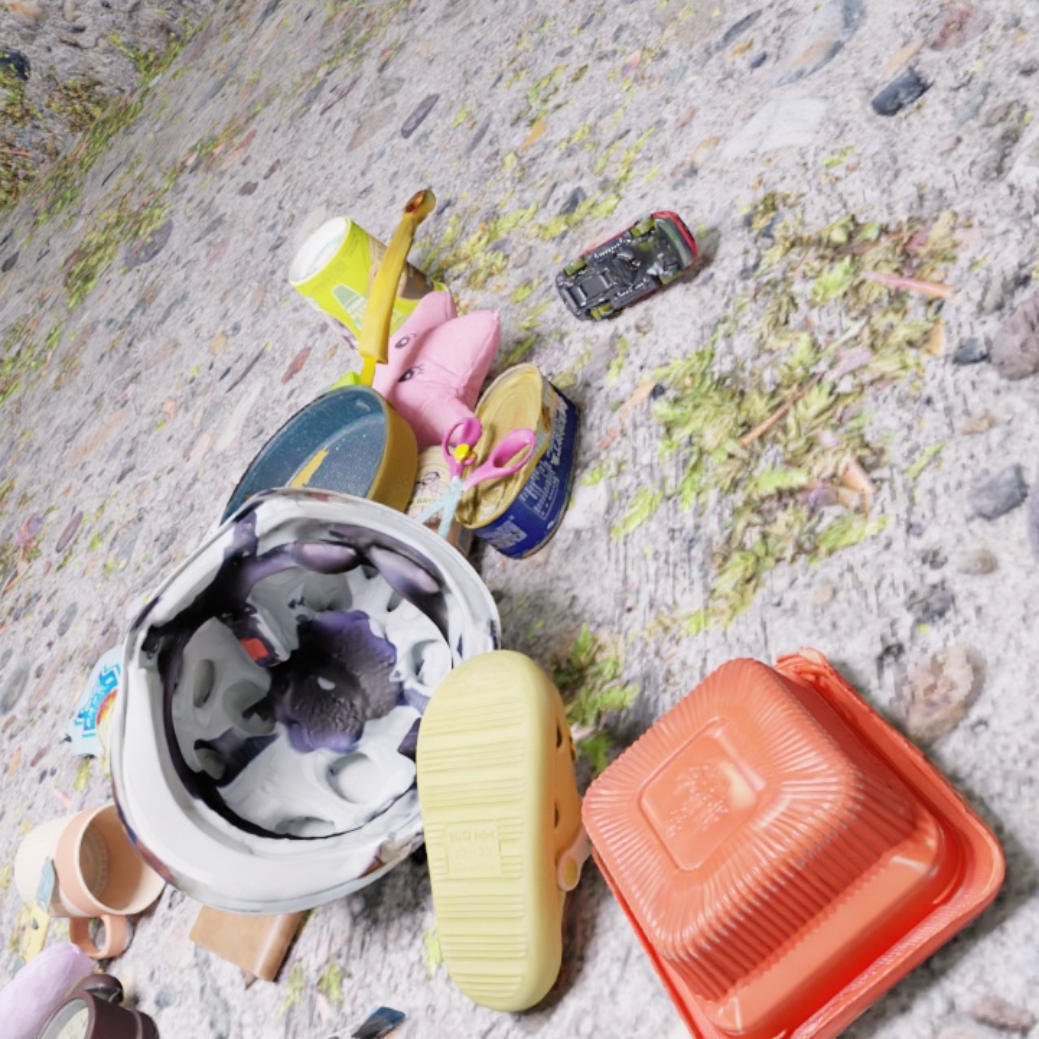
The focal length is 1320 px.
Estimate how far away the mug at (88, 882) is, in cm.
103.4
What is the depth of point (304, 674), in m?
0.771
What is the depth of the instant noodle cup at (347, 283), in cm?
123.1
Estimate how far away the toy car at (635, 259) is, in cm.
99.6
